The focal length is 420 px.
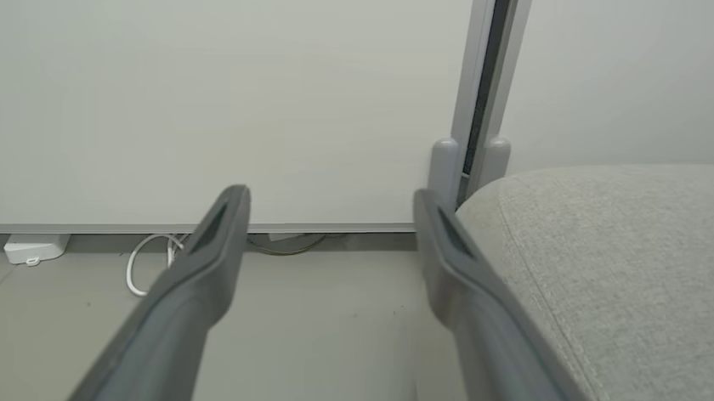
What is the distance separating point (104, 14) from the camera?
1.654 feet

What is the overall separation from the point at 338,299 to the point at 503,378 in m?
0.642

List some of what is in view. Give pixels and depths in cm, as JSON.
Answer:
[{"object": "seat", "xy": [645, 319], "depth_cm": 21.9}]

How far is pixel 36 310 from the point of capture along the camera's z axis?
631mm

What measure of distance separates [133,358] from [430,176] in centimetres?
64.1

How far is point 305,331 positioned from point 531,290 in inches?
17.35

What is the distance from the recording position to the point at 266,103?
1.931ft

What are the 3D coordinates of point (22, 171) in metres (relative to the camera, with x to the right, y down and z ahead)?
(-0.532, -0.046, 0.624)

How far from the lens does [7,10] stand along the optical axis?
1.609ft

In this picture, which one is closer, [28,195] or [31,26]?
[31,26]

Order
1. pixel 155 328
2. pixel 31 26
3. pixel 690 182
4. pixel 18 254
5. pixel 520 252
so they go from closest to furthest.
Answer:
pixel 155 328 < pixel 520 252 < pixel 690 182 < pixel 31 26 < pixel 18 254

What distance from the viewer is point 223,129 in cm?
60.7

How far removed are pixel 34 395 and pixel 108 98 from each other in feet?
1.340

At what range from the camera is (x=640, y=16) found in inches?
21.77

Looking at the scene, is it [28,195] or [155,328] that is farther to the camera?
[28,195]

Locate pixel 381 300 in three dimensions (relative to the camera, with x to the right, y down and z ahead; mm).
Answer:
(38, 163, 692)

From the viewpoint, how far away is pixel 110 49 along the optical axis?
0.529 meters

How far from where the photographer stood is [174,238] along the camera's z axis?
0.756m
